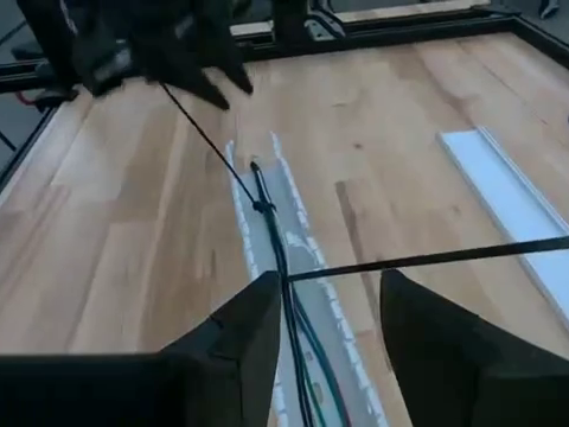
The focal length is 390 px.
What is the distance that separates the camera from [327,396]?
9.54 inches

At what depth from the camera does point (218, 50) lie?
0.34 metres

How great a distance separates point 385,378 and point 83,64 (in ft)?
1.03

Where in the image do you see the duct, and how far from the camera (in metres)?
(320, 314), 0.285 metres

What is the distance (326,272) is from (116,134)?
35.1cm

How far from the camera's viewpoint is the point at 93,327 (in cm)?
29.7

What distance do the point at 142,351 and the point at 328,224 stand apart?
7.27 inches

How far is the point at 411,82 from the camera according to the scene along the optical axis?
0.54 meters

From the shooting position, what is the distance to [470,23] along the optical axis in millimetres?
629

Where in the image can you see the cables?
(285, 268)

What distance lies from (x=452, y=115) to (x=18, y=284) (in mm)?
491

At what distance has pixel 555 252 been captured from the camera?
304mm

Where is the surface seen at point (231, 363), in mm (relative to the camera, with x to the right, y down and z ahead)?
(-8, 22, 56)

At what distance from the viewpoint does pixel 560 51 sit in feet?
1.77

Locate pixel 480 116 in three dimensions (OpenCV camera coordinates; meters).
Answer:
(0.239, -0.117, 0.459)

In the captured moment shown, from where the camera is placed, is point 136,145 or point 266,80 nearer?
point 136,145

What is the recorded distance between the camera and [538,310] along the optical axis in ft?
0.89

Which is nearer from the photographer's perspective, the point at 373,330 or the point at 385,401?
the point at 385,401

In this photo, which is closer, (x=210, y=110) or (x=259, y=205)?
(x=259, y=205)
